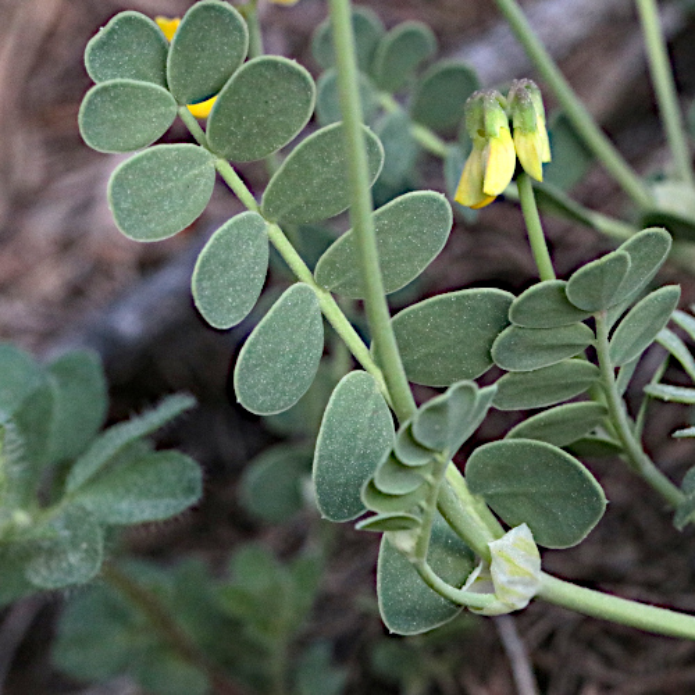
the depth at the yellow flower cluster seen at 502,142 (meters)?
0.099m
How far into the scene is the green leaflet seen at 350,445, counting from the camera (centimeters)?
9.4cm
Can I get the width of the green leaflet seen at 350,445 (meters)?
0.005m
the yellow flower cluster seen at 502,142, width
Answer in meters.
0.007m
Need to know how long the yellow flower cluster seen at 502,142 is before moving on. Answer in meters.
0.011m
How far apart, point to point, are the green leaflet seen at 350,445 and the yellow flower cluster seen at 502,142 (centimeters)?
2.6cm
